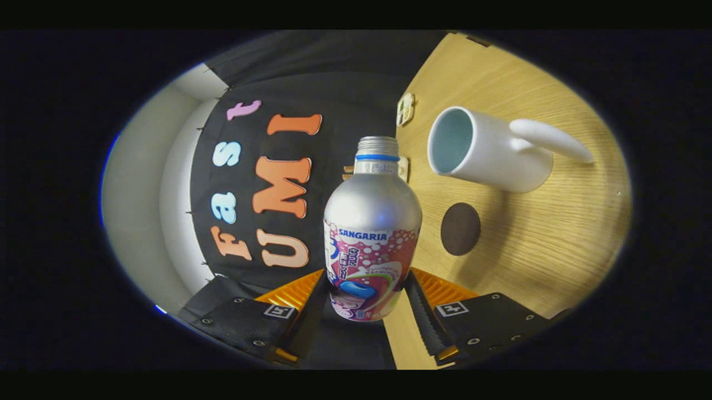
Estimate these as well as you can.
[request] Compute the depth of the capless bottle seen at (371, 222) in camera coordinates. [inches] No need to be exact. Digits only.
[reply] 4
[request] i need the depth for the point at (367, 299)
[inches] No need to be exact. Digits only.
[reply] 4
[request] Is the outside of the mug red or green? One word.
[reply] White.
[request] Camera distance of the point at (381, 240) in inches? No need to be exact. Digits only.
[reply] 4
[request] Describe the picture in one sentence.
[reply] A fisheye view shows a gripper at a silver Sangaria bottle, with a white mug on a wooden surface and colourful letters spelling "Fast UMI" on a black background.
[request] Checking: how far is the point at (302, 304) from the capless bottle seen at (371, 222) in inches? No need to be exact. Digits only.
[reply] 3
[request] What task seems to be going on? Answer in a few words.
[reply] Gripping a bottle.
